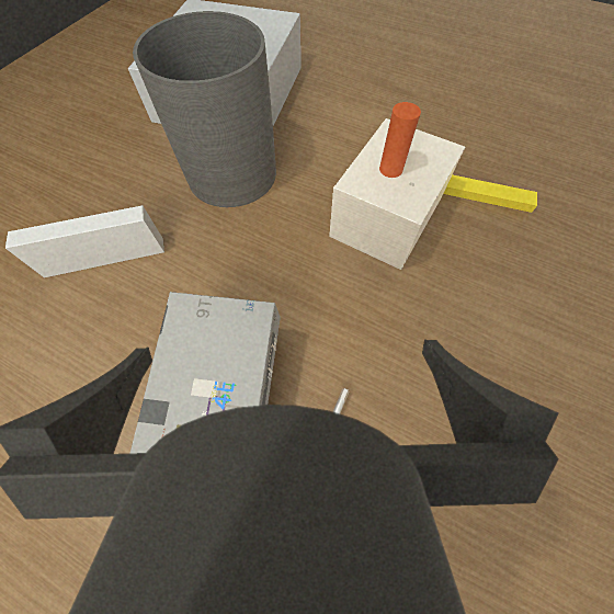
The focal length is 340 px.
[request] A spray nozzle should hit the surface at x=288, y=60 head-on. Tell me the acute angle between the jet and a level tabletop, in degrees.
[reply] 0°
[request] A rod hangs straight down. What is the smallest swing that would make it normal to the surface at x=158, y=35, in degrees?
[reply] 90°
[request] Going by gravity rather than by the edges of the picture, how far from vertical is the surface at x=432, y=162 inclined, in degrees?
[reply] 90°
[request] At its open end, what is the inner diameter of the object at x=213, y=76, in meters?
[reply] 0.109 metres
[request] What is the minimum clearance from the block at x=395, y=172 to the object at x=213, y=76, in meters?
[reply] 0.097 metres
